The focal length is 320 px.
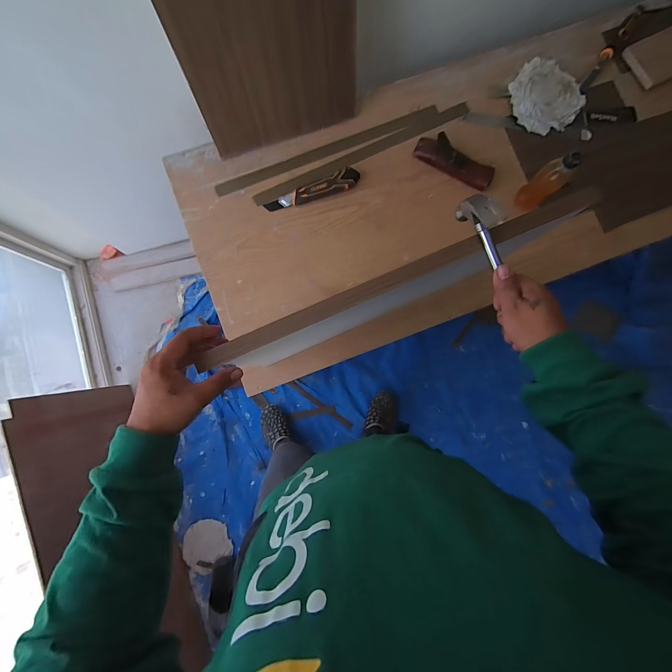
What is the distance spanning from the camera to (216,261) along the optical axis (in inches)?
28.76

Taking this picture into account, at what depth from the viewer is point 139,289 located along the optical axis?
4.404ft

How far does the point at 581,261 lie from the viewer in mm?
797

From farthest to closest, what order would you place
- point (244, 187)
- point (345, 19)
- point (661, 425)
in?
1. point (244, 187)
2. point (345, 19)
3. point (661, 425)

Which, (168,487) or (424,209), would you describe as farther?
(424,209)

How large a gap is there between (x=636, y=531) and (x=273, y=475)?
569 millimetres

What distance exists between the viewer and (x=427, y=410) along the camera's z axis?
1.351 m

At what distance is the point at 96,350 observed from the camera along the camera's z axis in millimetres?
1286

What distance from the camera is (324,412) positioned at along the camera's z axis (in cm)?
132.1

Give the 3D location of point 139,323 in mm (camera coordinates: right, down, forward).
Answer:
(-813, -53, 1321)

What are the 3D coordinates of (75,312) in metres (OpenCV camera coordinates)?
(-1.051, -0.095, 1.289)

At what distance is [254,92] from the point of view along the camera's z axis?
26.18 inches

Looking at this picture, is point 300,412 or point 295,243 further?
point 300,412

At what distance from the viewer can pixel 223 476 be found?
1268mm

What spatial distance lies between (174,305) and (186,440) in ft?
1.826

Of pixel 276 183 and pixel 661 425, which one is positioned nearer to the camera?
pixel 661 425

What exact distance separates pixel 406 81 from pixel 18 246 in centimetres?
141.1

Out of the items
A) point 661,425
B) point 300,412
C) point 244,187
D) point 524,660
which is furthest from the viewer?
point 300,412

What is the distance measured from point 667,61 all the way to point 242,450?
5.691 feet

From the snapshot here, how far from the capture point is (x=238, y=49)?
1.947 ft

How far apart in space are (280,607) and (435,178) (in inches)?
32.99

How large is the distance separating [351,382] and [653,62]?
1.266 metres

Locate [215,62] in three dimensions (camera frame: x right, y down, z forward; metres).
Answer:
(-0.224, -0.510, 0.594)
